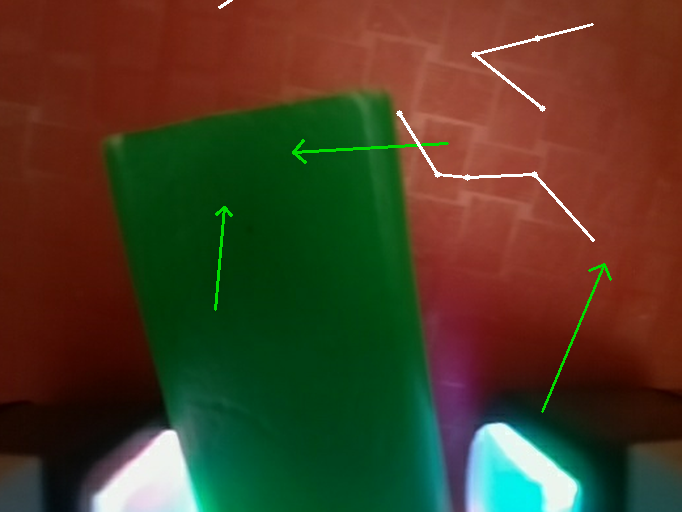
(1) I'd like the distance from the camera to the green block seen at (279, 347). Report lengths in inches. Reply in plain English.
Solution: In camera coordinates, the green block seen at (279, 347) has a depth of 2.2 inches.
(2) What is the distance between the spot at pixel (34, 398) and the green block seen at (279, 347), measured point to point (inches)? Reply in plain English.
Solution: The real-world distance between the spot at pixel (34, 398) and the green block seen at (279, 347) is approximately 2.0 inches.
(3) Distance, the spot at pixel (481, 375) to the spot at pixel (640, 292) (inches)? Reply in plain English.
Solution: Going straight from the spot at pixel (481, 375) to the spot at pixel (640, 292) covers 1.2 inches.
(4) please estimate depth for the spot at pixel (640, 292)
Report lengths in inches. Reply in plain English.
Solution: The camera sees the spot at pixel (640, 292) at a depth of 2.8 inches.
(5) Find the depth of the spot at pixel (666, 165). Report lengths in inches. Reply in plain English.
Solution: Seen from the camera, the spot at pixel (666, 165) lies at a depth of 2.7 inches.
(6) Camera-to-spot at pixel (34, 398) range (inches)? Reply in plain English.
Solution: From the viewpoint of this photo, the spot at pixel (34, 398) is 2.7 inches away.
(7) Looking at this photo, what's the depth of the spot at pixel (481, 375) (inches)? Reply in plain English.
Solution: The range from the camera to the spot at pixel (481, 375) is 2.8 inches.
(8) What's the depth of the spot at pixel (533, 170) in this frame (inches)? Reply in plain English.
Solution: From the look of it, the spot at pixel (533, 170) is 2.7 inches from the camera.
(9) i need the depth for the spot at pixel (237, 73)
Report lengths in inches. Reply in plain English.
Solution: From the viewpoint of this photo, the spot at pixel (237, 73) is 2.5 inches away.
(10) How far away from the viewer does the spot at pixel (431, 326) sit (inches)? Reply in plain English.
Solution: From where the picture was taken, the spot at pixel (431, 326) is about 2.8 inches away.
